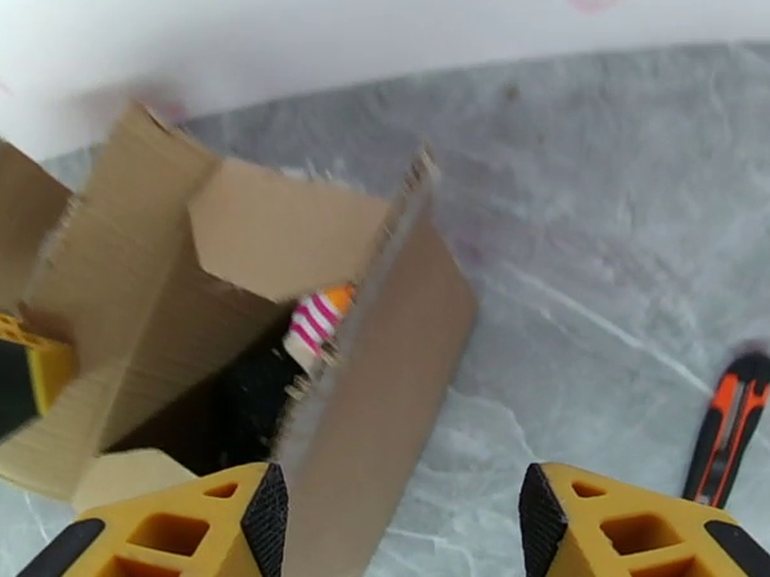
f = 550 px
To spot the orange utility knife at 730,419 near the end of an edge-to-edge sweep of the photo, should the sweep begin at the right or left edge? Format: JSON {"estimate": "left"}
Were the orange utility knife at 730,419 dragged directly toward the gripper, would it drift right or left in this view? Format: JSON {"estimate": "left"}
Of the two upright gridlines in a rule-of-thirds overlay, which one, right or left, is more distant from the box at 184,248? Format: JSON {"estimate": "right"}
